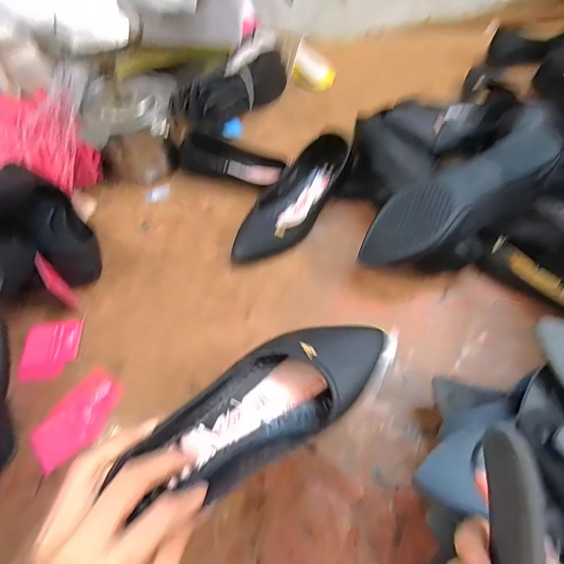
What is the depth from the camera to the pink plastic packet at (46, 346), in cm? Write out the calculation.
Opposite edges: (18, 381), (83, 320)
True size across the line of sight ≈ 11.6 cm
Apparent size = sqrt((83 - 18)^2 + (381 - 320)^2) = 89 px
Focal length ≈ 360 px
Depth = focal length * true size / apparent size = 360 * 11.6 / 89 = 46.9 cm
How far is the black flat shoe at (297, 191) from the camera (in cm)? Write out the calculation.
Opposite edges: (335, 133), (253, 261)
True size across the line of sight ≈ 22.9 cm
Apparent size = sqrt((335 - 253)^2 + (261 - 133)^2) = 152 px
Depth = focal length * true size / apparent size = 360 * 22.9 / 152 = 54.2 cm
